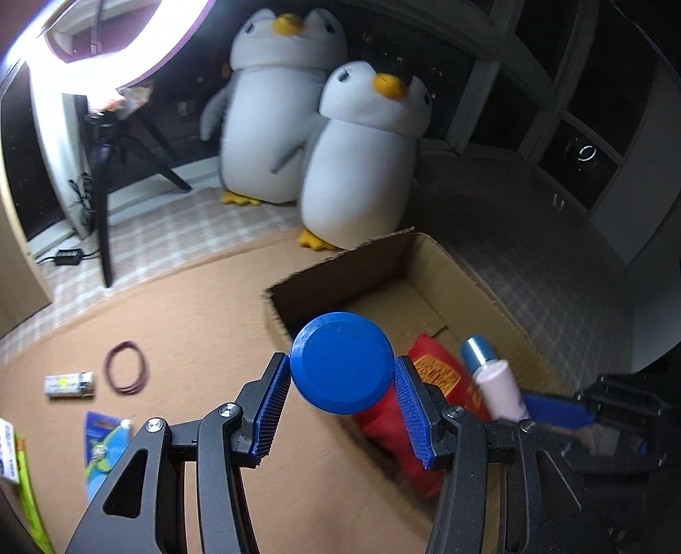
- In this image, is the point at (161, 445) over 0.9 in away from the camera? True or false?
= true
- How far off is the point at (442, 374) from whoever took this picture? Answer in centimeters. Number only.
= 18.1
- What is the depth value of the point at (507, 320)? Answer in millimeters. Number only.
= 207
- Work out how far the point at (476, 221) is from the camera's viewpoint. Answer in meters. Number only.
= 0.429
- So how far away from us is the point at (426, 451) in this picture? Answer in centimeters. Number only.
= 6.8
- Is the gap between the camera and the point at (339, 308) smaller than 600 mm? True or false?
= true
